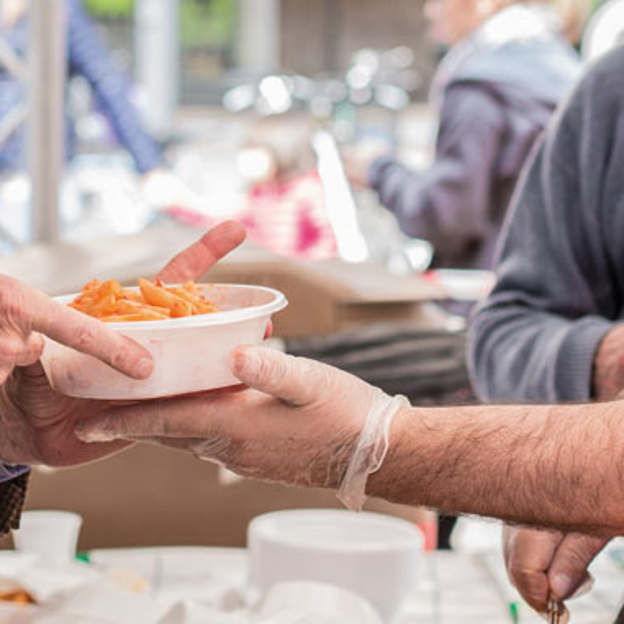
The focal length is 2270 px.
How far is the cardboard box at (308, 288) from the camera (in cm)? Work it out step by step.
Edges: (207, 273), (433, 300)
True span ≈ 23.7 cm
Span in the image = √((433 − 207)² + (300 − 273)²) = 228 px
Distance from the camera = focal length × true span / span in the image = 2270 × 23.7 / 228 = 236.0 cm
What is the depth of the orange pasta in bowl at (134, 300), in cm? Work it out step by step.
Edges: (69, 305), (212, 302)
True span ≈ 9.0 cm
Span in the image = √((212 − 69)² + (305 − 302)²) = 143 px
Distance from the camera = focal length × true span / span in the image = 2270 × 9.0 / 143 = 142.9 cm
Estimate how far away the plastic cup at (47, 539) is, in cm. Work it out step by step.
Edges: (12, 535), (79, 535)
True span ≈ 5.6 cm
Span in the image = 79 − 12 = 67 px
Distance from the camera = focal length × true span / span in the image = 2270 × 5.6 / 67 = 189.7 cm
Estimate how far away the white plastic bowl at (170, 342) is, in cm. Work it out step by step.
Edges: (43, 345), (287, 305)
True span ≈ 15.2 cm
Span in the image = √((287 − 43)² + (345 − 305)²) = 247 px
Distance from the camera = focal length × true span / span in the image = 2270 × 15.2 / 247 = 139.7 cm
